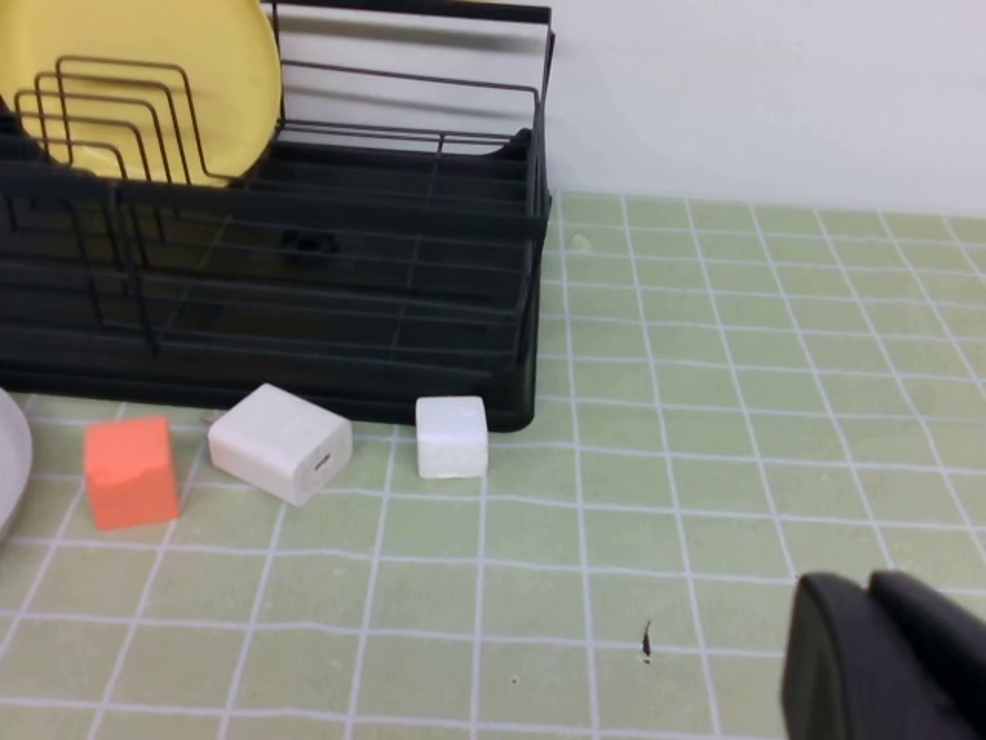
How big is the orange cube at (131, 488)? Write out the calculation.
True span: about 5.0 cm
Opposite edges: (122, 421), (137, 525)
Span in pixels = sqrt((137 - 122)^2 + (525 - 421)^2) = 105 px
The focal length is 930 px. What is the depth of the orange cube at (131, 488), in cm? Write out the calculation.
Distance from the camera = focal length * true span / span in pixels = 930 * 5.0 / 105 = 44.3 cm
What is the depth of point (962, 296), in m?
0.672
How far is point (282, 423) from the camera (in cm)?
46.7
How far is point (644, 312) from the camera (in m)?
0.620
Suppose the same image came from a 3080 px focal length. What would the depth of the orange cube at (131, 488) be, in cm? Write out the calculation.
Distance from the camera = focal length * true span / span in pixels = 3080 * 5.0 / 105 = 146.7 cm
